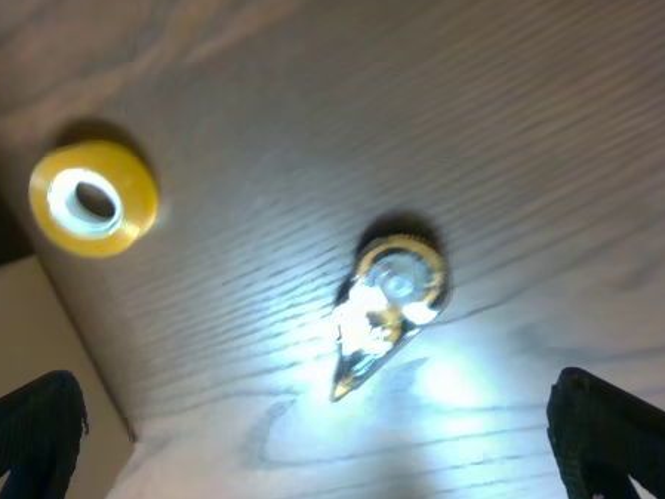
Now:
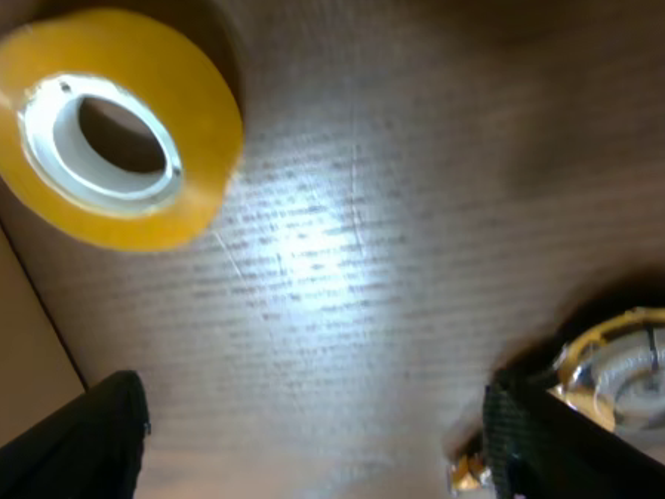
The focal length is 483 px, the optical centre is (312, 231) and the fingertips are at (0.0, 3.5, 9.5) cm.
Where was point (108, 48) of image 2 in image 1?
[88, 155]
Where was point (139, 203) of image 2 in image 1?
[106, 230]
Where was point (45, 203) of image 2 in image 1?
[62, 237]
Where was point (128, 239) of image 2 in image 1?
[101, 249]
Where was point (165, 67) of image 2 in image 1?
[111, 161]
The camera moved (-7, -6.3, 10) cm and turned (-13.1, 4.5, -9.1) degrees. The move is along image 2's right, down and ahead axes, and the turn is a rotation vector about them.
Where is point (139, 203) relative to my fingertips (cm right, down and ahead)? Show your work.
Match in image 1: (106, 230)
Lens distortion: small
With the camera's turn undone = (106, 230) rotated by (13.1, -4.5, 9.1) degrees = (63, 77)
Shift in y = 77 − 203 = -126 px
Pixels from centre = 77 − 231 = -154 px
Depth = (focal length × move down − pixels from centre × move ahead) ÷ shift = (483 × (-6.3) − (-154) × 10) ÷ (-126) = (-3042.9 − (-1540)) ÷ (-126) = -1502.9 ÷ (-126) = 11.9 cm
Right of the camera = (x − centre x) × depth ÷ focal length = (139 − 312) × 11.9 ÷ 483 = -4.3 cm
Down from the camera = (y − centre y) × depth ÷ focal length = (203 − 231) × 11.9 ÷ 483 = -0.7 cm
Offset = (right, down, depth) − fingertips = (-4.3, -0.7, 11.9) − (0.0, 3.5, 9.5) = (-4.3, -4.2, 2.4) cm
Between the fingers? no
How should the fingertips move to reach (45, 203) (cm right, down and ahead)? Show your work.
Match in image 1: (62, 237)
Lens distortion: small
With the camera's turn undone = (62, 237) rotated by (13.1, -4.5, 9.1) degrees = (14, 76)
Shift in y = 76 − 203 = -127 px
Pixels from centre = 76 − 231 = -155 px
Depth = (focal length × move down − pixels from centre × move ahead) ÷ shift = (483 × (-6.3) − (-155) × 10) ÷ (-127) = (-3042.9 − (-1550)) ÷ (-127) = -1492.9 ÷ (-127) = 11.8 cm
Right of the camera = (x − centre x) × depth ÷ focal length = (45 − 312) × 11.8 ÷ 483 = -6.5 cm
Down from the camera = (y − centre y) × depth ÷ focal length = (203 − 231) × 11.8 ÷ 483 = -0.7 cm
Offset = (right, down, depth) − fingertips = (-6.5, -0.7, 11.8) − (0.0, 3.5, 9.5) = (-6.5, -4.2, 2.3) cm
Between the fingers? no
